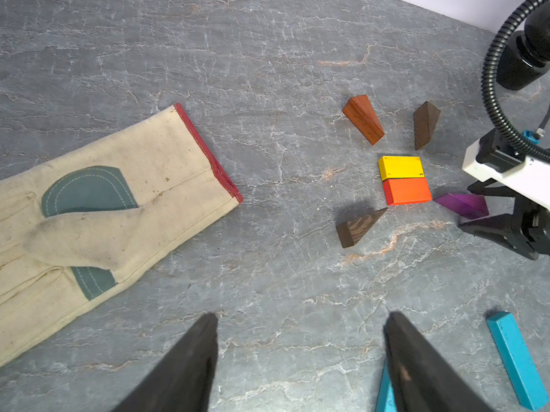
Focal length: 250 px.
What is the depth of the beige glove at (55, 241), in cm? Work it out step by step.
Real size ≈ 13.3 cm
Opposite edges: (14, 176), (96, 305)
Size in pixels = √((96 − 14)² + (305 − 176)²) = 153 px
Depth = focal length × real size ÷ size in pixels = 250 × 13.3 ÷ 153 = 21.7 cm
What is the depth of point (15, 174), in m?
0.236
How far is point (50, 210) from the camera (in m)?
0.225
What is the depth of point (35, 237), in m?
0.202
